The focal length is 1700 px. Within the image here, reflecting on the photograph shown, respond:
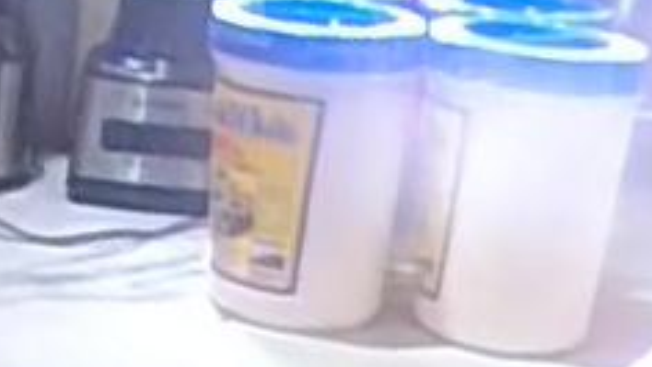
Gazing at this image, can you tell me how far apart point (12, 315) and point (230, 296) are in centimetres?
17.0

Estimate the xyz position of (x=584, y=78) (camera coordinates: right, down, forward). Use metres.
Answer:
(0.202, -0.082, 1.325)

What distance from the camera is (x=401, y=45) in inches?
49.47

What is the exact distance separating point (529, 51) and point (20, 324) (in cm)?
44.7

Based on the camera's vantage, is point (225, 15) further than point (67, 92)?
No

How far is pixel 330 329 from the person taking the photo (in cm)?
132.1

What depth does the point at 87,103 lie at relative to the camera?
155.3 cm

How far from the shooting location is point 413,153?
4.276ft

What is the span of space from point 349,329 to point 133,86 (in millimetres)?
352

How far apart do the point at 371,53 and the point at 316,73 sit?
0.150ft

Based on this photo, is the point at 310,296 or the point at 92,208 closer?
the point at 310,296

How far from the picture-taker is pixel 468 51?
1290mm

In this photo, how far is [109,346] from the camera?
1.290 meters

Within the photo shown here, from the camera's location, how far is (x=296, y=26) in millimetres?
1270

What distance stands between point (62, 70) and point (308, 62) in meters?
0.361

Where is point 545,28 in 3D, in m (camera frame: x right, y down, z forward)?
(0.176, -0.124, 1.363)

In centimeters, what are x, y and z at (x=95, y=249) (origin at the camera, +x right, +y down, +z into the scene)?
(-19.9, 5.7, 146.4)

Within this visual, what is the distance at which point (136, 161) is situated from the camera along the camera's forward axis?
153.7 centimetres

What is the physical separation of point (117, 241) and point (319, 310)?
22.9cm

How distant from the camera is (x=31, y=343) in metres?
1.264

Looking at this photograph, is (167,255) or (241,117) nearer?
(241,117)
